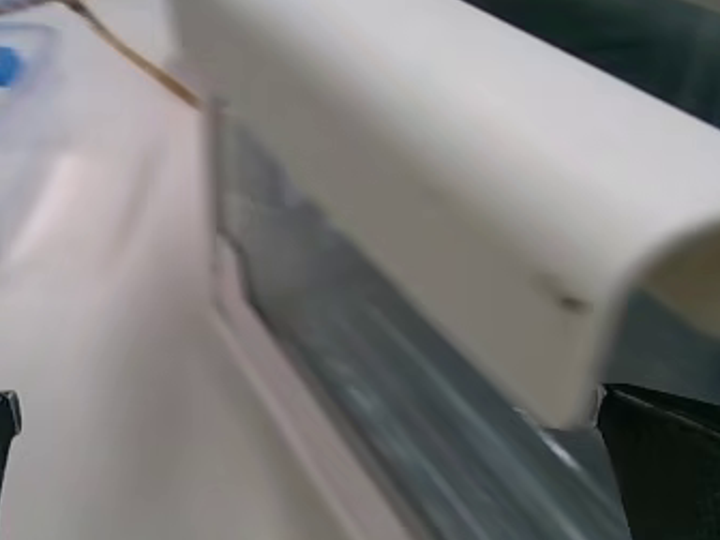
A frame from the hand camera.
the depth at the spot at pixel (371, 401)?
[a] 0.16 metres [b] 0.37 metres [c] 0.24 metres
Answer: c
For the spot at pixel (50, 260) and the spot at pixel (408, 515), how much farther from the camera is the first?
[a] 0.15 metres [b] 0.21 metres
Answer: a
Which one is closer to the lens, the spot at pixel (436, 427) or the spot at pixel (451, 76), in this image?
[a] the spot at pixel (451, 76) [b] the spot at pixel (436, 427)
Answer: a
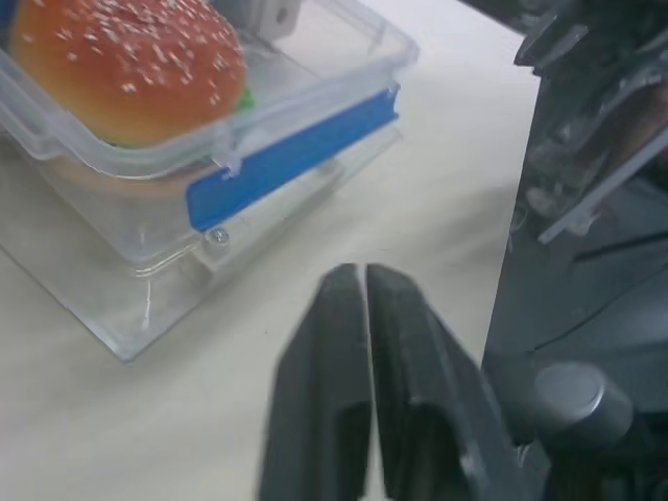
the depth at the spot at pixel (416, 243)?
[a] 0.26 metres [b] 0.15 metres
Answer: a
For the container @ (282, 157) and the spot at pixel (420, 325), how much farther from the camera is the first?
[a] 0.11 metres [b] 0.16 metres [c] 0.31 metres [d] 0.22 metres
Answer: a
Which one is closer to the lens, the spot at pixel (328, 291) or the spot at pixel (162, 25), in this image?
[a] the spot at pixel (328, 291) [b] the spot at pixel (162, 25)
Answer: a
